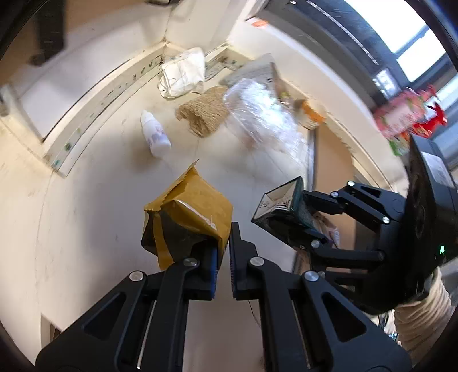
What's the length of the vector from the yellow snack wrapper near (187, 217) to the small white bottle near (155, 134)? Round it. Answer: About 13 cm
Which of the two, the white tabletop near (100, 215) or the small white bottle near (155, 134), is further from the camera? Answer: The small white bottle
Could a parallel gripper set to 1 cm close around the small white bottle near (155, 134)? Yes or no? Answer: No
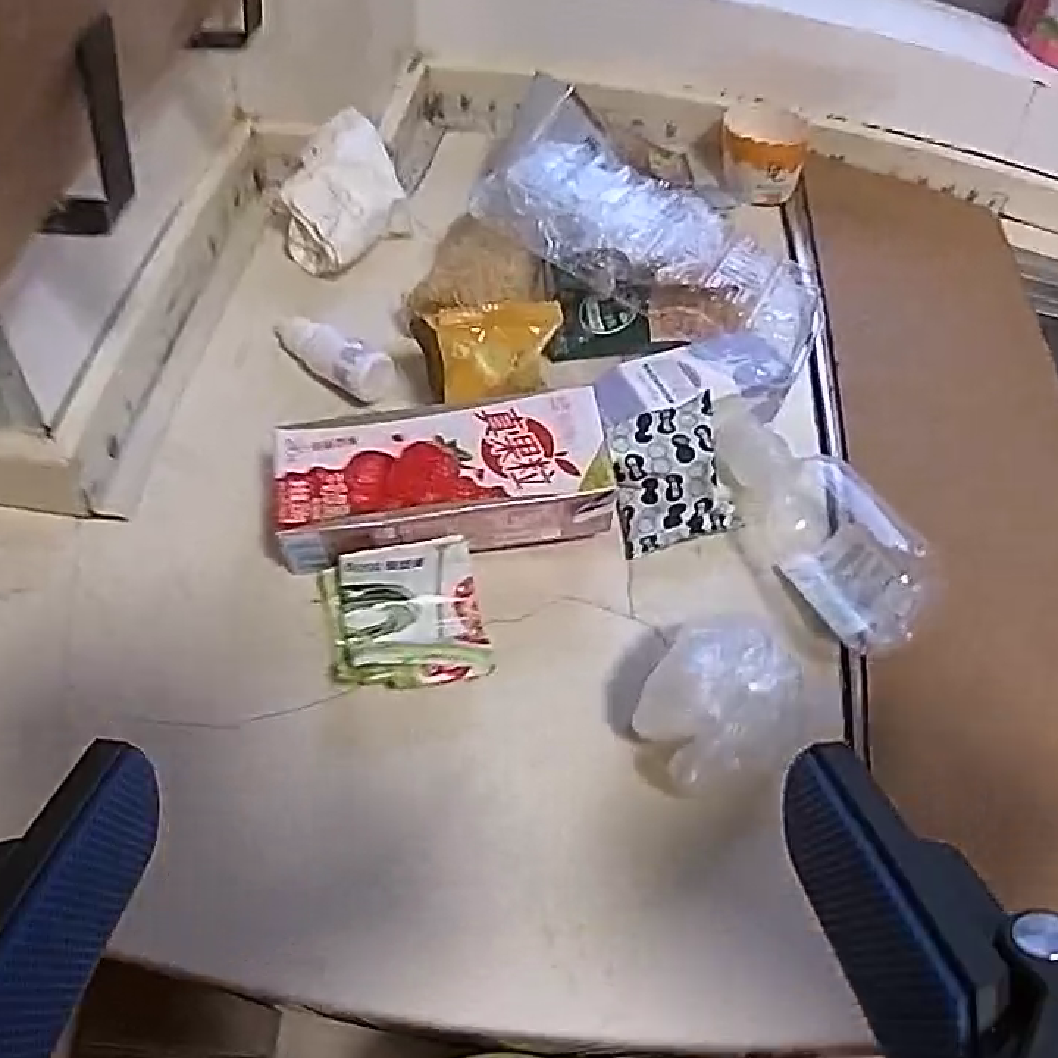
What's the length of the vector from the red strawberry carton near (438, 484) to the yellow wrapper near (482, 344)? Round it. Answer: About 7 cm
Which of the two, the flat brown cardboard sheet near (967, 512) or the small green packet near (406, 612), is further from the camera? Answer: The flat brown cardboard sheet
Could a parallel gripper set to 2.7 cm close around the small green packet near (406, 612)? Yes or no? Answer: No
